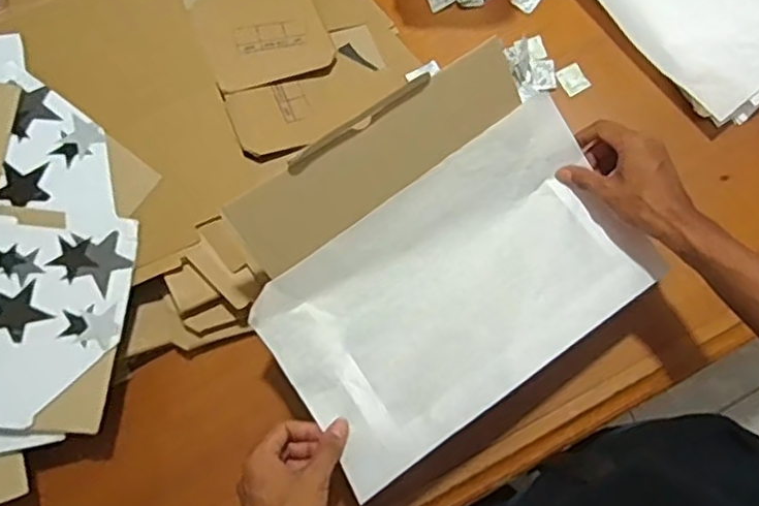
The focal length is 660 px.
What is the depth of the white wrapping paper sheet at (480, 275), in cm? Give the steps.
Endpoints: (284, 375), (586, 162)
Actual size ≈ 33.2 cm
Size in the image = √((586 − 284)² + (375 − 162)²) = 370 px
Depth = focal length × actual size ÷ size in the image = 660 × 33.2 ÷ 370 = 59.2 cm
